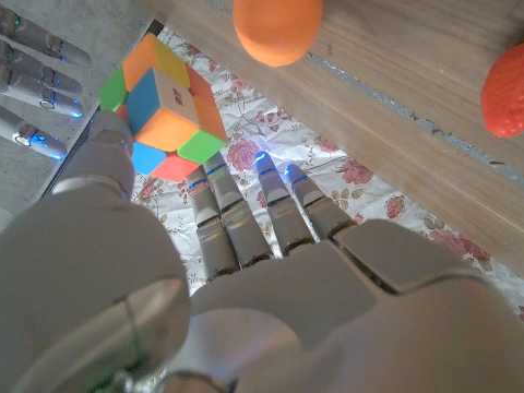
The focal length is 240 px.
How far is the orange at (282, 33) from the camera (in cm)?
20.4
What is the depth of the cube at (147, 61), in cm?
12.6
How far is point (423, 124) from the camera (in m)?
0.26
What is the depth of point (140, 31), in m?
0.82
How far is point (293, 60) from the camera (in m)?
0.22
